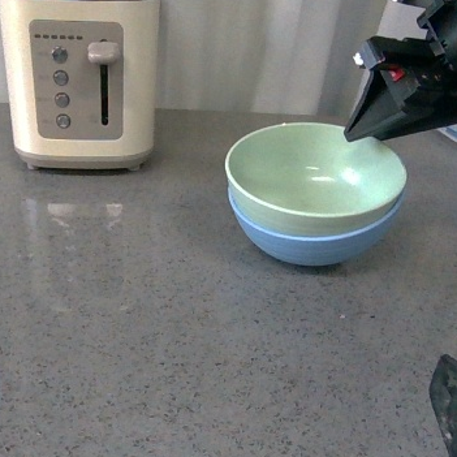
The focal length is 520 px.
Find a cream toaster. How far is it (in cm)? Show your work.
Pixel: (78, 25)
Edge pixels: (6, 66), (155, 68)
Size in pixels = √((155 − 6)² + (68 − 66)²) = 149 px
Real size ≈ 14.4 cm
Depth = focal length × real size / size in pixels = 520 × 14.4 / 149 = 50.3 cm
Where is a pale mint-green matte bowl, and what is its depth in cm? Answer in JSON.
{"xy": [305, 181], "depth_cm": 47.8}
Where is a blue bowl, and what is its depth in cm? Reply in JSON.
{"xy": [298, 250], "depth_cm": 40.6}
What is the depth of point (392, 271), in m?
0.43
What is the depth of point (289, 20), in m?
0.70
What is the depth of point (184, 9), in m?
0.69
